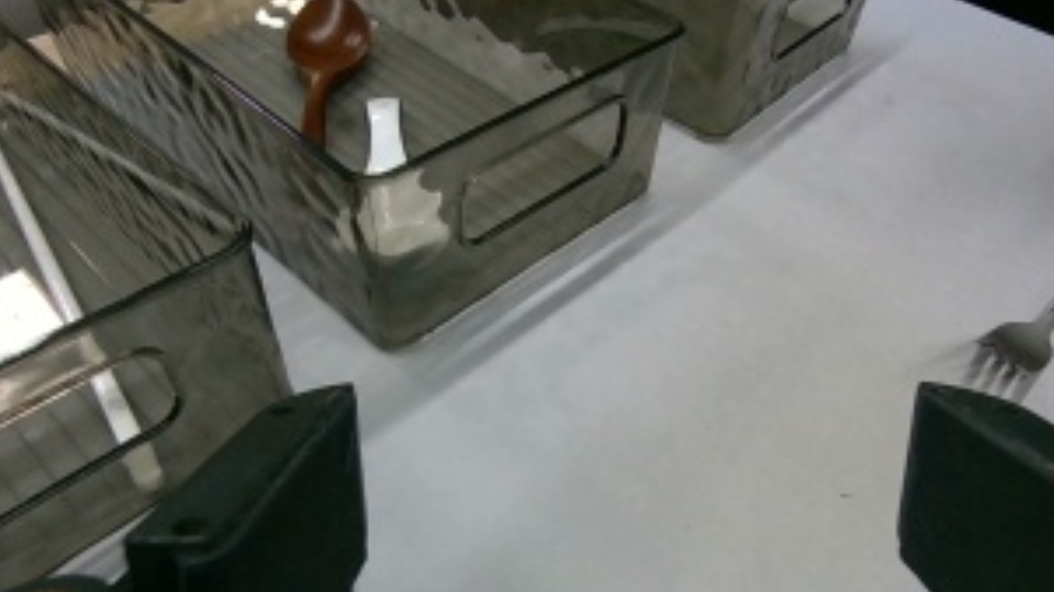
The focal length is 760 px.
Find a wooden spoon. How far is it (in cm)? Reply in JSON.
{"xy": [330, 33], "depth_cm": 37.0}
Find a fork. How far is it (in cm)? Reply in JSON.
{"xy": [1013, 348], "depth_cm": 29.6}
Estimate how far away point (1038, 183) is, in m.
0.38
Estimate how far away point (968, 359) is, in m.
0.30
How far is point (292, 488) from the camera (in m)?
0.08
